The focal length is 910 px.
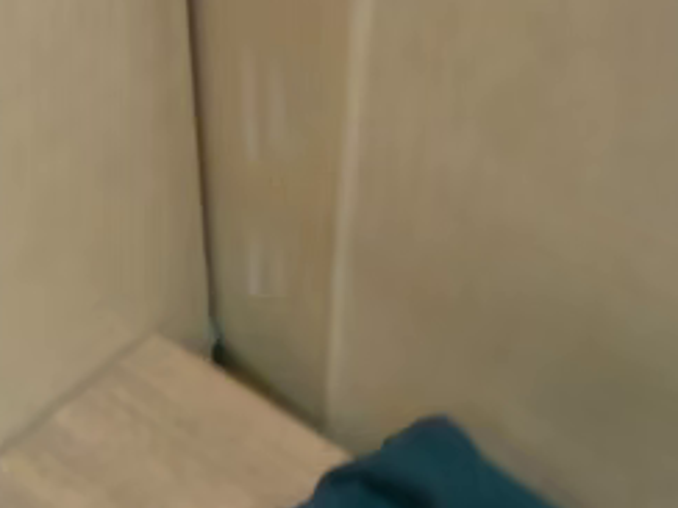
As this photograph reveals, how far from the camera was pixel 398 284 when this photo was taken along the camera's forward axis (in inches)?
15.92

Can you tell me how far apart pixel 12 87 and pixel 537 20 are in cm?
21.4

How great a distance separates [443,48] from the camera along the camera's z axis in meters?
0.324

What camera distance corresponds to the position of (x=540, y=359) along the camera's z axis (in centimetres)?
37.1

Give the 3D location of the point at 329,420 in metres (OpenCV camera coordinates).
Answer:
(-0.005, 0.094, 0.501)

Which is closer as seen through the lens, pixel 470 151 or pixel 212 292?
pixel 470 151

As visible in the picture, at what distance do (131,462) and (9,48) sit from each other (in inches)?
8.63

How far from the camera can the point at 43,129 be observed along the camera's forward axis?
0.403m

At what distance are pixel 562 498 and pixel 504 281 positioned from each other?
11.8cm

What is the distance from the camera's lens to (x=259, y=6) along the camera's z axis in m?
0.373

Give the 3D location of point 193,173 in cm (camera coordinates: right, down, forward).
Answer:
(-8.0, -4.3, 50.6)

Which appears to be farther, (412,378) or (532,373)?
(412,378)

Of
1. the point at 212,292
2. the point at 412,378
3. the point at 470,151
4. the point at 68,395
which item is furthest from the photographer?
the point at 212,292

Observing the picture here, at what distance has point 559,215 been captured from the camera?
1.074ft

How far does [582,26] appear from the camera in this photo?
28.5 centimetres

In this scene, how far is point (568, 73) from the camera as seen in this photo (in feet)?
0.972

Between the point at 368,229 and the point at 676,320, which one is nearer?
the point at 676,320

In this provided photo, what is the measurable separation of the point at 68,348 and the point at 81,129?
0.411 ft

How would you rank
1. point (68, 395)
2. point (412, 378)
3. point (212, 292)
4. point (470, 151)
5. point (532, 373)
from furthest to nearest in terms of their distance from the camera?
point (212, 292)
point (68, 395)
point (412, 378)
point (532, 373)
point (470, 151)

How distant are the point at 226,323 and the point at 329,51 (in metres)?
0.220

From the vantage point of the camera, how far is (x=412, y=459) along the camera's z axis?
0.306 metres

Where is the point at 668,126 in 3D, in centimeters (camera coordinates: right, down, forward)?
(10.3, -3.9, 28.4)

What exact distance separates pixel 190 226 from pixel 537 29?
280 mm
